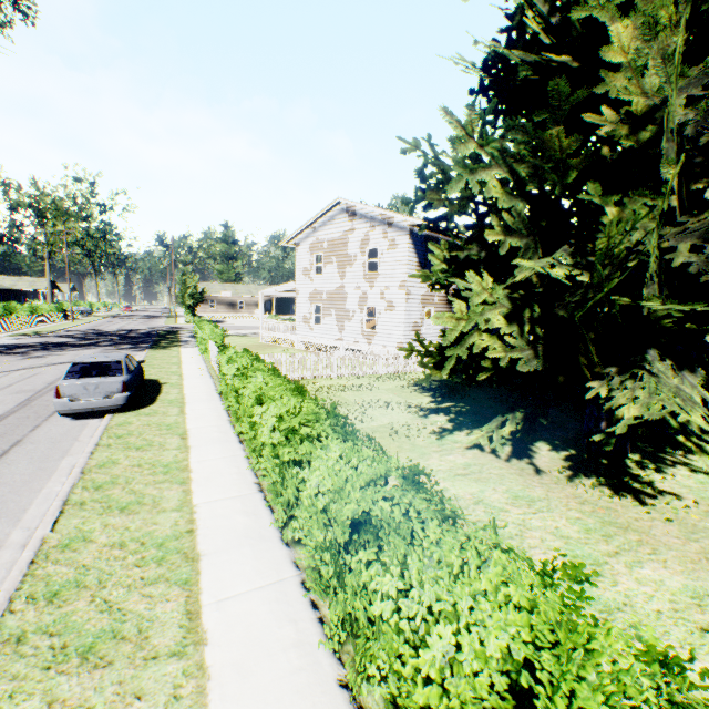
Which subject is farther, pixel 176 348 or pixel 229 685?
pixel 176 348

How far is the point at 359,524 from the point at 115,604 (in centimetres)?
306

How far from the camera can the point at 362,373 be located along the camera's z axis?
18.3m

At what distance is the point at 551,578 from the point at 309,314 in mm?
24435

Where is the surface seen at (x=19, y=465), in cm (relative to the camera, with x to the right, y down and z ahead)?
(-700, 232, 740)

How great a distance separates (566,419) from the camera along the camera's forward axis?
1169 centimetres

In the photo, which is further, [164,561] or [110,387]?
[110,387]

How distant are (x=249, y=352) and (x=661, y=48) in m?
11.9

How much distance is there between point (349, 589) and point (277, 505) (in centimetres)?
312

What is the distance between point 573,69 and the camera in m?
7.21

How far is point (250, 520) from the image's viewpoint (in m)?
5.63

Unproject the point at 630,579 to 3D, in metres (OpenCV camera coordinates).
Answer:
(3.70, 3.02, 4.74)

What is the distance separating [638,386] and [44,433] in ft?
44.0

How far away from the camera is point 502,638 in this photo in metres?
2.00

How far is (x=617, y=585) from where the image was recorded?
4.64 m

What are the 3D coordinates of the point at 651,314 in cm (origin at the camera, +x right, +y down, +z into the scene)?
(517, -70, 616)

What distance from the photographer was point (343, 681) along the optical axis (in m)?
3.26

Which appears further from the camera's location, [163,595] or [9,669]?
[163,595]

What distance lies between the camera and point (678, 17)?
15.6ft

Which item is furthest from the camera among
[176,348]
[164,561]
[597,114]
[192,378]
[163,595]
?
[176,348]

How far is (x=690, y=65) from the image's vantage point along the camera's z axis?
6.68 meters

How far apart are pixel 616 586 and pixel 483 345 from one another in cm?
420

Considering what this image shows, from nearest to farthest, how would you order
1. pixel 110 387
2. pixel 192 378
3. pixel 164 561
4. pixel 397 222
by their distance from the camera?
pixel 164 561 → pixel 110 387 → pixel 192 378 → pixel 397 222
